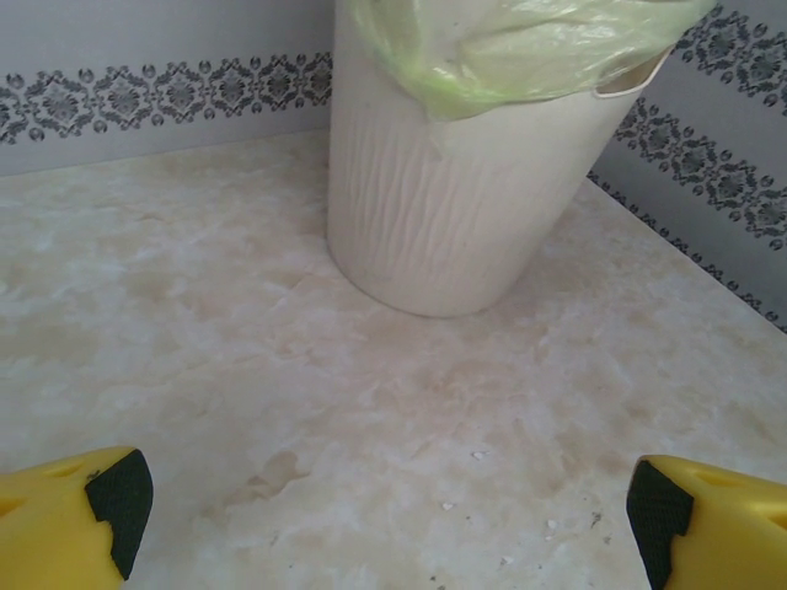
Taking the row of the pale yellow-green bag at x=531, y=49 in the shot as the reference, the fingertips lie below it.
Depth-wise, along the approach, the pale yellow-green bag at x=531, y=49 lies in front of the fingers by 9.2 in.
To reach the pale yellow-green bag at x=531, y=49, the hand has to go right.
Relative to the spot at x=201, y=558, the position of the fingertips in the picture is higher.
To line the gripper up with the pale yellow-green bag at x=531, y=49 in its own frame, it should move 3.1 in right and 3.1 in up.
